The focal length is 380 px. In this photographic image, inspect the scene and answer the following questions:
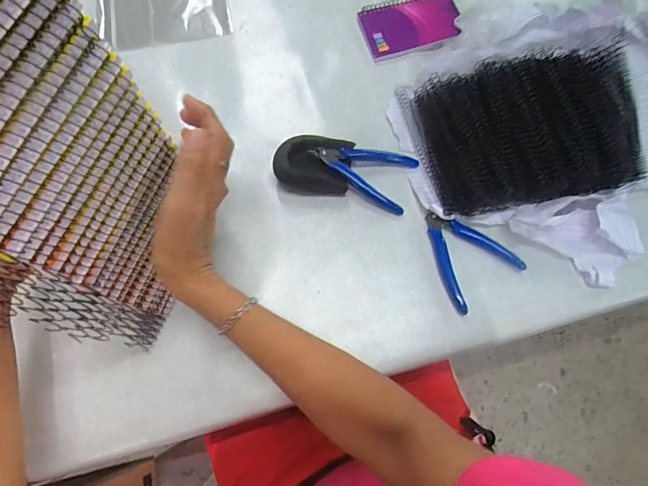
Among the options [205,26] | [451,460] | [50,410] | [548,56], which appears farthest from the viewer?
[205,26]

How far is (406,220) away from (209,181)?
0.21 metres

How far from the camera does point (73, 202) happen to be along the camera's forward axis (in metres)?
0.24

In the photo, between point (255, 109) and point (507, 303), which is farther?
point (255, 109)

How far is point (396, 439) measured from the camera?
0.29m

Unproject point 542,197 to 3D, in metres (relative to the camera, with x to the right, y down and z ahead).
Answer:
(0.230, -0.048, 0.395)

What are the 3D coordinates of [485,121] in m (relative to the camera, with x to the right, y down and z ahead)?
(0.172, -0.129, 0.405)

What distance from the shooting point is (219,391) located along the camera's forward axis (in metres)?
0.36

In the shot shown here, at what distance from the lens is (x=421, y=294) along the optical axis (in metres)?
0.39

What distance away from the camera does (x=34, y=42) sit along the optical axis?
190mm

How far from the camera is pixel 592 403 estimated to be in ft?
3.63

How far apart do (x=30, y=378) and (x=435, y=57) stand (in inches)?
21.51

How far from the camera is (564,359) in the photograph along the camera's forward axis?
1.15m

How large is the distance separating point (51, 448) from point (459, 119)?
50.7cm

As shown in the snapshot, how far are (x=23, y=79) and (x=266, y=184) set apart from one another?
0.833 feet

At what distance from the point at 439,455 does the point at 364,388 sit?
7.1 centimetres

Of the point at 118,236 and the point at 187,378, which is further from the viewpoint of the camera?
the point at 187,378

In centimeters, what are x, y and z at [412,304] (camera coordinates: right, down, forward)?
(9.1, 6.4, 38.5)

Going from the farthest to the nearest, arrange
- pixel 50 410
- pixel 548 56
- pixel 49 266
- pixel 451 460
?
pixel 548 56 → pixel 50 410 → pixel 451 460 → pixel 49 266

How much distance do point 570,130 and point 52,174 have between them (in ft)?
1.45

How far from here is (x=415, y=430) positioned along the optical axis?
281 millimetres

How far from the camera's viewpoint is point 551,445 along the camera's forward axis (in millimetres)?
1083

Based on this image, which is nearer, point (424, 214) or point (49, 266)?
point (49, 266)
